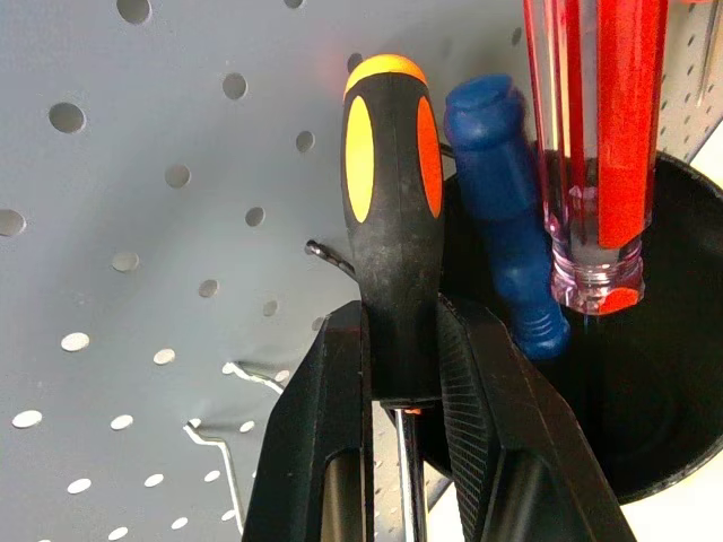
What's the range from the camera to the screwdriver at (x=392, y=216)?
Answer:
0.090 metres
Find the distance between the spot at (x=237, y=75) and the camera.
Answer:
0.111 metres
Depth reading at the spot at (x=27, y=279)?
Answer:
0.108 metres
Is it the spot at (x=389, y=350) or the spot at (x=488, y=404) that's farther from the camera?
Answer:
the spot at (x=389, y=350)
